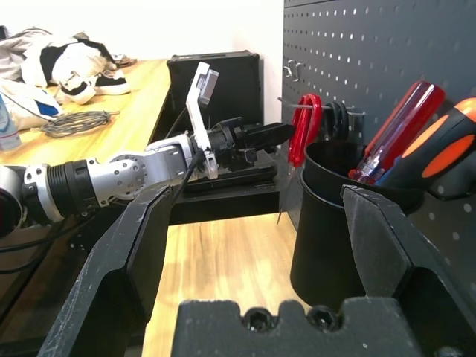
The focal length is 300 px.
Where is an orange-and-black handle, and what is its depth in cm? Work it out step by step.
Location: (447, 141)
Opposite edges: (420, 134), (449, 169)
Size in the image = √((449 − 420)² + (169 − 134)²) = 45 px
True size ≈ 2.4 cm
Depth = focal length × true size ÷ size in the image = 300 × 2.4 ÷ 45 = 16.0 cm
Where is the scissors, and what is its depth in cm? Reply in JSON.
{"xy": [306, 118], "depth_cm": 32.7}
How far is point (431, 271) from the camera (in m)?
0.07
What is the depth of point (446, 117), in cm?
16.1
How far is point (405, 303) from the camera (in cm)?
8.3
